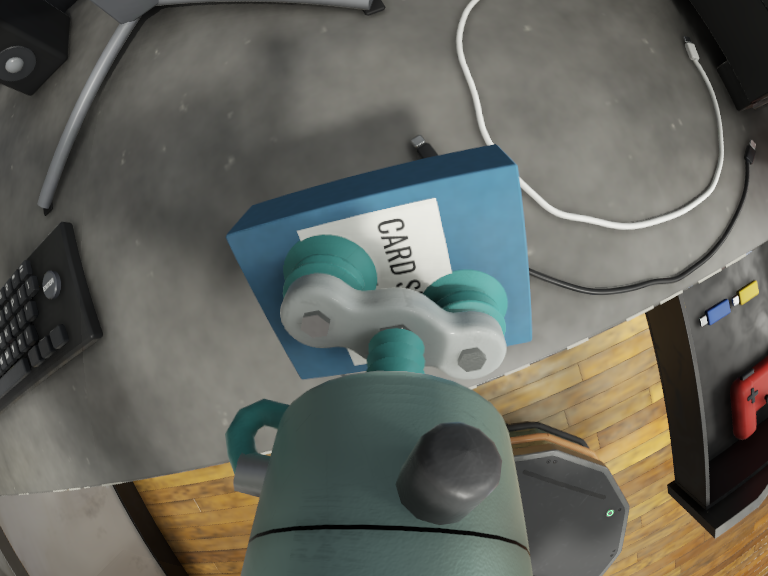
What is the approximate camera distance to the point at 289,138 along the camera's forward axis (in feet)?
0.78

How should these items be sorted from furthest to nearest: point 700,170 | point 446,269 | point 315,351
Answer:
point 700,170
point 315,351
point 446,269

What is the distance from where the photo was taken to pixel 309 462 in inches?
2.18

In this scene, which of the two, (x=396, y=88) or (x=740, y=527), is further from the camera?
(x=740, y=527)

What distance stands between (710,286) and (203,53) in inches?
21.78

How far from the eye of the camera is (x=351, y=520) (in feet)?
0.15

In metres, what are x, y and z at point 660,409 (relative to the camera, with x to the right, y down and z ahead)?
(0.810, 0.356, 0.893)

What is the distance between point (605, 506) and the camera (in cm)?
67.6

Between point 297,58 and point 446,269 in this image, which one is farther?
point 297,58

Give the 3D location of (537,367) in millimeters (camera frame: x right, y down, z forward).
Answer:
(399, 207, 937)

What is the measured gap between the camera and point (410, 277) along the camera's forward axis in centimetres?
12.9

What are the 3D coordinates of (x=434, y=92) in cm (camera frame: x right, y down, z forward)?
(3.3, -12.6, 22.6)

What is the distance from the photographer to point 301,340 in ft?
0.38

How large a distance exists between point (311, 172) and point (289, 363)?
0.12 m

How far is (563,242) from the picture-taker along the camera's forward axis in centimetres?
22.0

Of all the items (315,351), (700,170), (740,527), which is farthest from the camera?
(740,527)

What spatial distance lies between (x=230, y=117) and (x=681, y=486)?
23.51 inches

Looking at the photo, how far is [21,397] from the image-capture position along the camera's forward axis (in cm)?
27.8

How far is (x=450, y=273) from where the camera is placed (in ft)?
0.42

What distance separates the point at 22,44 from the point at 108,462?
0.42 m

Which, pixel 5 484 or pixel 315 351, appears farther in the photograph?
pixel 5 484

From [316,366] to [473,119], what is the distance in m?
0.18

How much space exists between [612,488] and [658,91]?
2.665 feet
